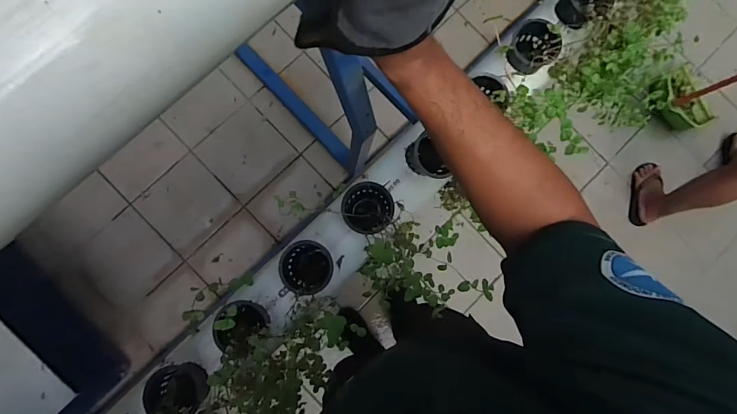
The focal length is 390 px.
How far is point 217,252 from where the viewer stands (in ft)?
4.843

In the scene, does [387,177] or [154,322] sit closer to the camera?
[387,177]

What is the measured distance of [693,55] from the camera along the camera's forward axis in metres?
1.660

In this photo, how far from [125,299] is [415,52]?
1500mm

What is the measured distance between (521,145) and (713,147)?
1765 mm

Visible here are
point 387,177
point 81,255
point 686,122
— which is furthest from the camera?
point 686,122

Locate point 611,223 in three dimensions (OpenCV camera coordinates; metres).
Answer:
(0.995, 0.067, 1.592)

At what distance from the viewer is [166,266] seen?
146.5 cm

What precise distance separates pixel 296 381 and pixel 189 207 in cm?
108.1

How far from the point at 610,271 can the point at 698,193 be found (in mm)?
1423

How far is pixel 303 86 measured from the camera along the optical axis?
151.2 cm

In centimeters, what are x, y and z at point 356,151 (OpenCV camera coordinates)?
(-3.2, -15.2, 107.0)

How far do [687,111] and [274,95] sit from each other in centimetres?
163.5

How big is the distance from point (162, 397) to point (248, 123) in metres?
1.111

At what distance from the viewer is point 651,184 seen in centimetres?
149.3

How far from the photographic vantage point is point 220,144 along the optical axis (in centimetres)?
147.5

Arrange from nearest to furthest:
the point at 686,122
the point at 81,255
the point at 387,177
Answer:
the point at 387,177 → the point at 81,255 → the point at 686,122

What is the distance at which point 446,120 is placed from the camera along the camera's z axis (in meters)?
0.325

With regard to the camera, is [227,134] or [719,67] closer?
[227,134]

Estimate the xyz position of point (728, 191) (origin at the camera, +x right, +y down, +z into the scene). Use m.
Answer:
(1.140, -0.050, 1.231)

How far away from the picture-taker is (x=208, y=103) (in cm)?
143.2

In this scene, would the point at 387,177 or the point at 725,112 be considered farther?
the point at 725,112

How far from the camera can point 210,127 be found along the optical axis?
1469 millimetres
